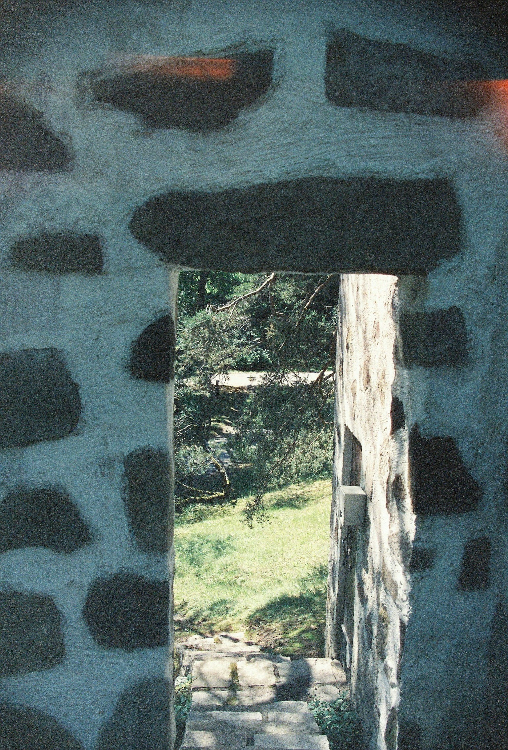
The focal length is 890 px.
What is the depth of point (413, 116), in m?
3.228
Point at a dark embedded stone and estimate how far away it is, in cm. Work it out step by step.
Location: (305, 226)
Endpoints: (132, 229), (458, 222)
Apparent size = √((458 - 132)² + (229 - 222)²) = 326 px
Actual size ≈ 119.1 cm
Depth = focal length × actual size / apparent size = 890 × 119.1 / 326 = 325.2 cm
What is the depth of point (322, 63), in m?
3.185
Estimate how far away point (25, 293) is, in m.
3.220
